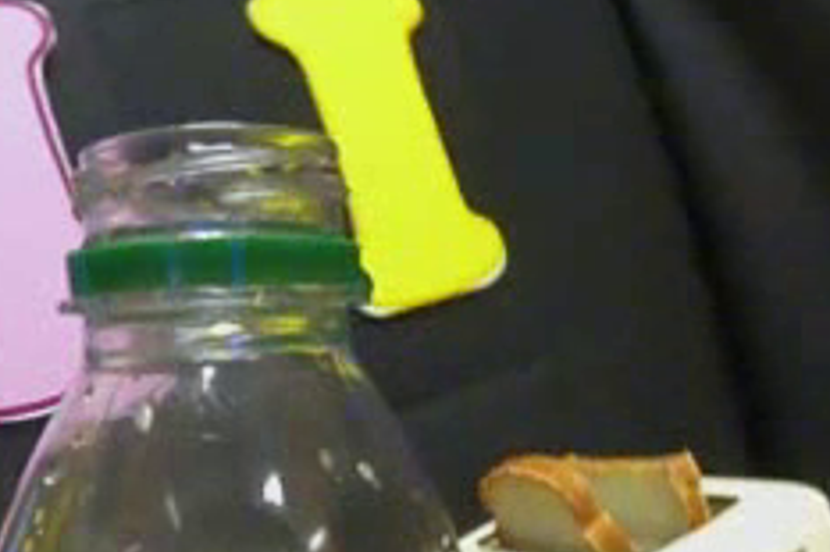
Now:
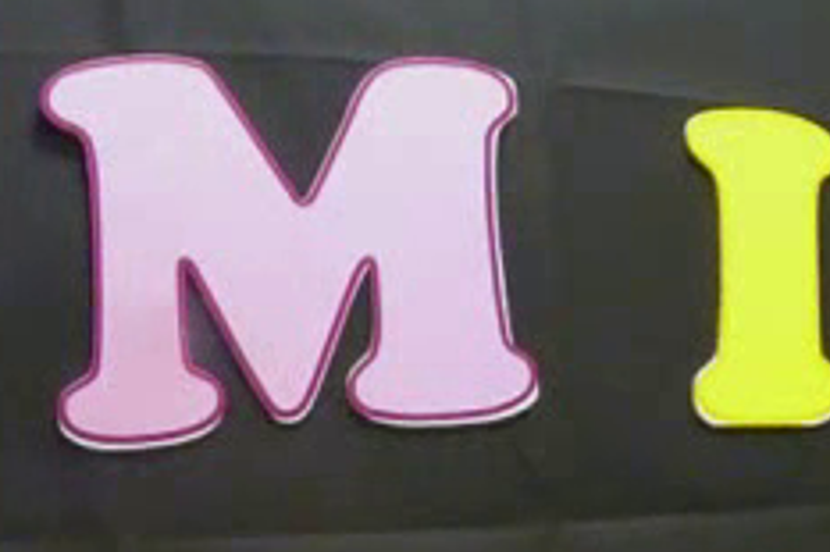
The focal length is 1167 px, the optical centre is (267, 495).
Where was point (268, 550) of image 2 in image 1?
out of view
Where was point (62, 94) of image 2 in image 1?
out of view
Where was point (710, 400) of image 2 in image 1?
[364, 290]
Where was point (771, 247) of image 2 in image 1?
[377, 111]
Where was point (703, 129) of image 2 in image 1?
[268, 9]
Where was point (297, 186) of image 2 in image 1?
out of view
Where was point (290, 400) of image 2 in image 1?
out of view
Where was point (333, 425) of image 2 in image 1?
out of view
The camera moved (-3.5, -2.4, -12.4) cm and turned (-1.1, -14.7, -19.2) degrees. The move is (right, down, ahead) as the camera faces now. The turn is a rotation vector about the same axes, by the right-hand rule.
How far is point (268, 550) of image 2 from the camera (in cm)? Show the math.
Same point in image 1: out of view, so can't triangulate
Depth ≈ 79.1 cm
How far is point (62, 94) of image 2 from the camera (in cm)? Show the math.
Same point in image 1: out of view, so can't triangulate
Depth ≈ 73.4 cm
